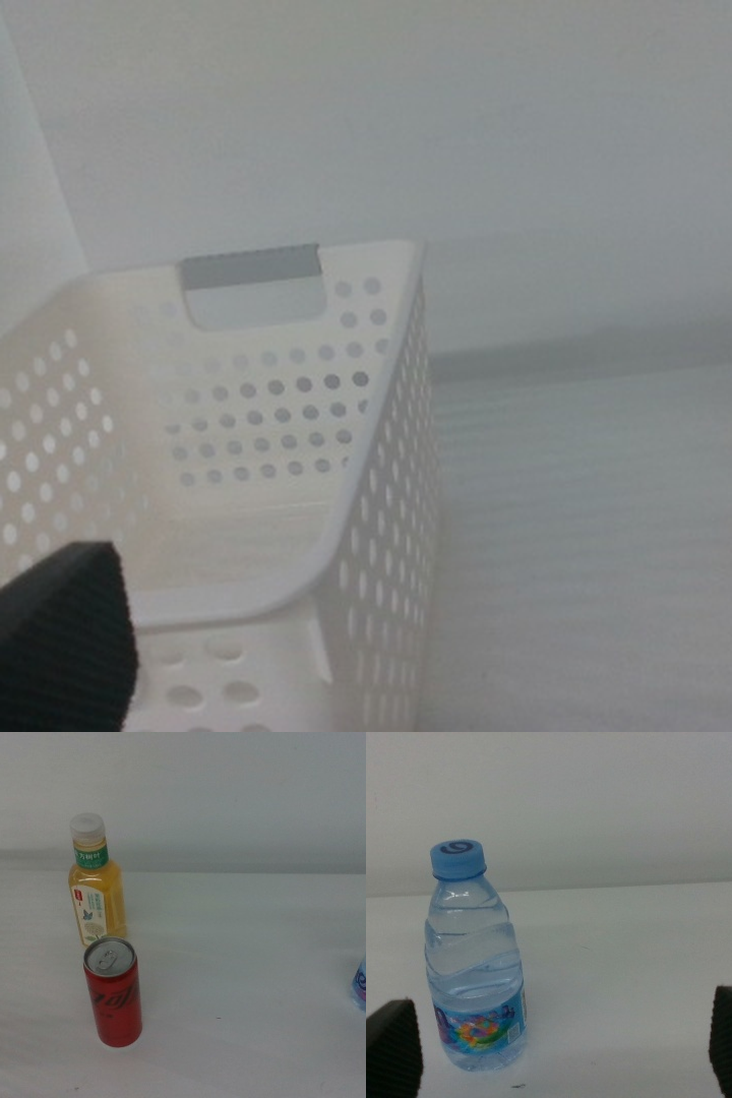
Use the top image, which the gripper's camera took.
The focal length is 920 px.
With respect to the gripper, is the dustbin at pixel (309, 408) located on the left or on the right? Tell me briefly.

Left, no doubt.

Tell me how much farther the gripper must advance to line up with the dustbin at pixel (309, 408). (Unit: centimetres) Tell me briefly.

34.2 centimeters along the approach axis.

